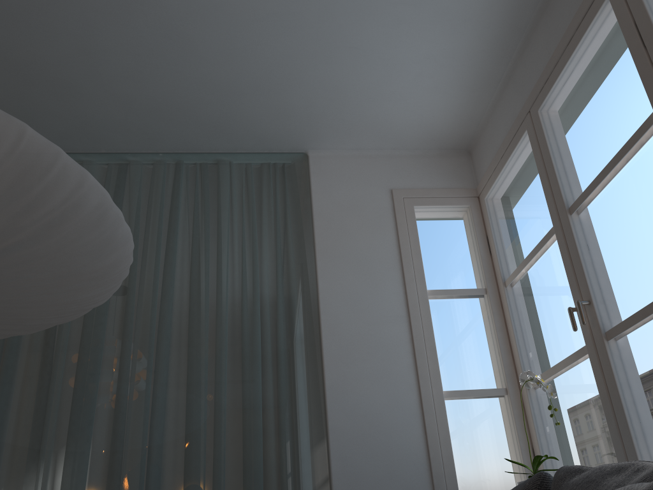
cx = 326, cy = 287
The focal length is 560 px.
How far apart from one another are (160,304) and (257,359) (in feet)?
1.80

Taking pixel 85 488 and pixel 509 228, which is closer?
pixel 85 488

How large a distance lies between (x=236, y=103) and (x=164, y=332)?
118 centimetres

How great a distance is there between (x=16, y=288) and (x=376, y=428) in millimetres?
1625

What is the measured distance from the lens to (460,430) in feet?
94.6

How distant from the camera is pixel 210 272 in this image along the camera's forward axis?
2839mm

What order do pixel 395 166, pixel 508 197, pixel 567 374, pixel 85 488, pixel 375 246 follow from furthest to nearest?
pixel 508 197, pixel 567 374, pixel 395 166, pixel 375 246, pixel 85 488

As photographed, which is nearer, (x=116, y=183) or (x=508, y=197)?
(x=116, y=183)

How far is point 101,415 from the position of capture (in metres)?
2.50

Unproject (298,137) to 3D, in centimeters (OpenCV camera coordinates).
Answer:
(-15, -82, 308)

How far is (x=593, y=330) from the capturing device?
6.88ft

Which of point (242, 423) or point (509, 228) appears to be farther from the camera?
point (509, 228)

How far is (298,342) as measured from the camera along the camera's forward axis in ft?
8.94

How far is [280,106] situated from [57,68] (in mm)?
1032

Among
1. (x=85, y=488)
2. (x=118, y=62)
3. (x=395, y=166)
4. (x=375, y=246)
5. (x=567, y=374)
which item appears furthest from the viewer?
(x=567, y=374)

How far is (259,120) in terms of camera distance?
2.94m

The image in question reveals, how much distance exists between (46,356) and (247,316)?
0.93m

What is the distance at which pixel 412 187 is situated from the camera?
3167mm

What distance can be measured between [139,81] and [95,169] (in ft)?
2.06

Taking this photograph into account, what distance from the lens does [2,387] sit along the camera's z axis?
252cm

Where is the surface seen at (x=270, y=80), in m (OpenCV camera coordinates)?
(-0.27, -0.99, 2.70)

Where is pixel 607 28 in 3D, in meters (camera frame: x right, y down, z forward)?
(14.86, -13.70, 29.83)

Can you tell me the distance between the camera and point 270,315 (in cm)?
277
